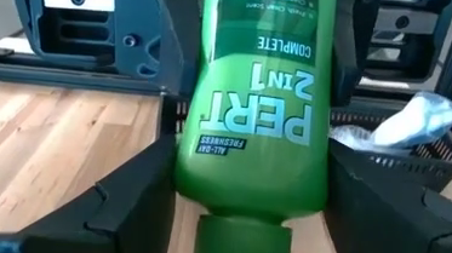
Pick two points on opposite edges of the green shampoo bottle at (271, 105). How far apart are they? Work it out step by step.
Actual size ≈ 3.6 cm
Edge pixels: (192, 101), (330, 109)
Apparent size = √((330 − 192)² + (109 − 101)²) = 138 px
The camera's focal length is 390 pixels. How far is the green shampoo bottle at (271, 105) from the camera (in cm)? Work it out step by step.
Distance = focal length × actual size ÷ apparent size = 390 × 3.6 ÷ 138 = 10.2 cm
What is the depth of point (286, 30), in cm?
10.0
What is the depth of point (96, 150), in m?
0.456
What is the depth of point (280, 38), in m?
0.100
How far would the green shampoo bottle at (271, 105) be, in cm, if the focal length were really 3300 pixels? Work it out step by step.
Distance = focal length × actual size ÷ apparent size = 3300 × 3.6 ÷ 138 = 86.1 cm
